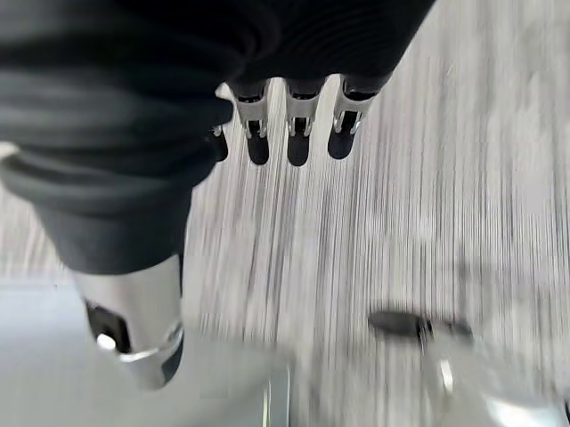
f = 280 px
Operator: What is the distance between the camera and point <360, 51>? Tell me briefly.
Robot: Point <360, 51> has a depth from the camera of 0.072 m.
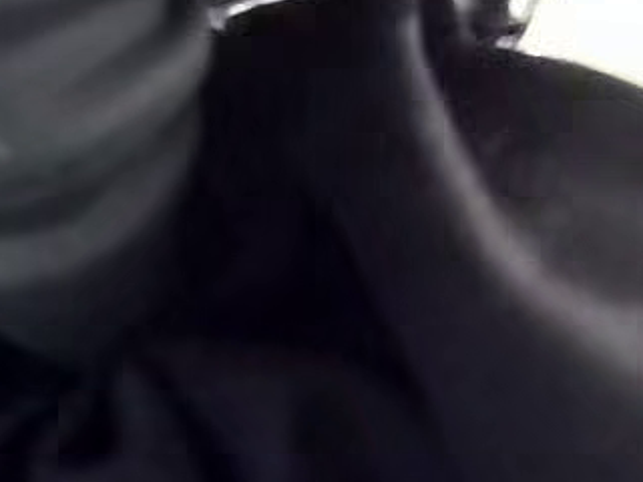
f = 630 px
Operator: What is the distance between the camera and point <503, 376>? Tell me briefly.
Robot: Point <503, 376> has a depth from the camera of 0.054 m.
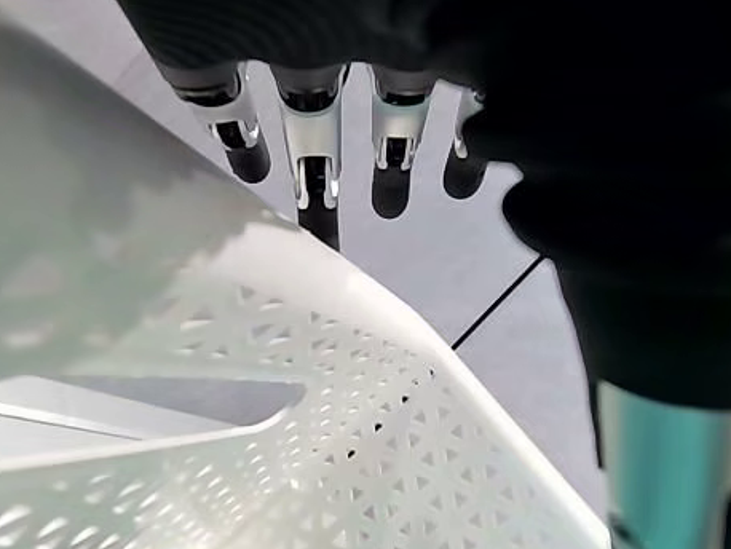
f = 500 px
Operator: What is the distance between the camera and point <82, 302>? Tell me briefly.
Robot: Point <82, 302> has a depth from the camera of 0.096 m.
